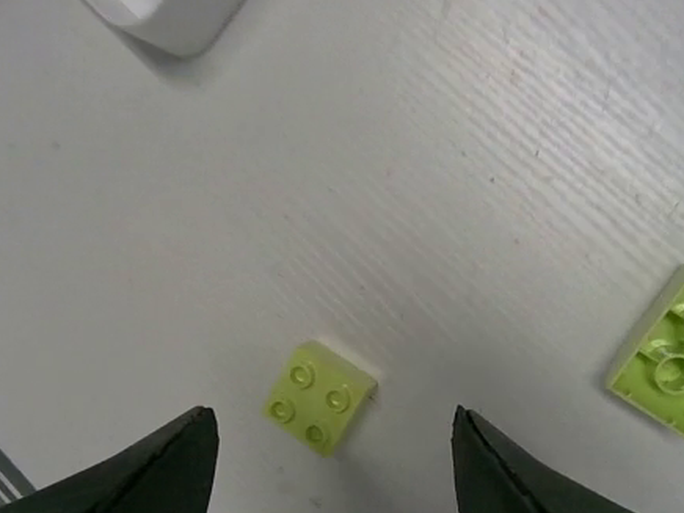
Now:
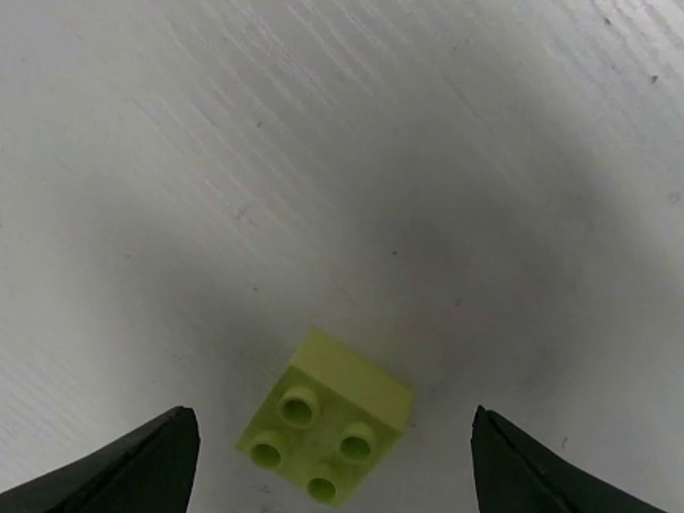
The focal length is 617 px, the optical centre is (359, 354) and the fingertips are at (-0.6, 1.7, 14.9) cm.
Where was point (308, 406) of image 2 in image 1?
[307, 373]
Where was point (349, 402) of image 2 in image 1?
[331, 372]
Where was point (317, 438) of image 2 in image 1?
[312, 399]
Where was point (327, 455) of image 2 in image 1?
[318, 414]
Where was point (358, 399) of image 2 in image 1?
[338, 373]
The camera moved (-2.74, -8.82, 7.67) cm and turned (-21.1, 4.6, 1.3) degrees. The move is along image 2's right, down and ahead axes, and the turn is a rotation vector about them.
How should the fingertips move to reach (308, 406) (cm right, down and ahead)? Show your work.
Match in image 1: (307, 373)
Lens distortion: small
Corrected for the turn = (307, 373) rotated by (21.1, -4.6, -1.3) degrees = (249, 138)
Parallax in y = 138 − 406 = -268 px
Pixels from centre = 138 − 354 = -216 px
Depth = (focal length × move down − pixels from centre × move ahead) / parallax = (617 × (-8.82) − (-216) × 7.67) / (-268) = (-5441.94 − (-1656.72)) / (-268) = -3785.22 / (-268) = 14.1 cm
Right of the camera = (x − centre x) × depth / focal length = (308 − 359) × 14.1 / 617 = -1.2 cm
Down from the camera = (y − centre y) × depth / focal length = (406 − 354) × 14.1 / 617 = 1.2 cm
Offset = (right, down, depth) − fingertips = (-1.2, 1.2, 14.1) − (-0.6, 1.7, 14.9) = (-0.6, -0.5, -0.8) cm
Between the fingers? yes
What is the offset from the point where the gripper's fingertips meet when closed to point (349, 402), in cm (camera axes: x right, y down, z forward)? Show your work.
Match in image 1: (331, 372)
Lens distortion: small
Corrected for the turn = (331, 372) rotated by (21.1, -4.6, -1.3) degrees = (275, 137)
Parallax in y = 137 − 402 = -265 px
Pixels from centre = 137 − 354 = -217 px
Depth = (focal length × move down − pixels from centre × move ahead) / parallax = (617 × (-8.82) − (-217) × 7.67) / (-265) = (-5441.94 − (-1664.39)) / (-265) = -3777.55 / (-265) = 14.3 cm
Right of the camera = (x − centre x) × depth / focal length = (349 − 359) × 14.3 / 617 = -0.2 cm
Down from the camera = (y − centre y) × depth / focal length = (402 − 354) × 14.3 / 617 = 1.1 cm
Offset = (right, down, depth) − fingertips = (-0.2, 1.1, 14.3) − (-0.6, 1.7, 14.9) = (0.4, -0.6, -0.6) cm
Between the fingers? yes
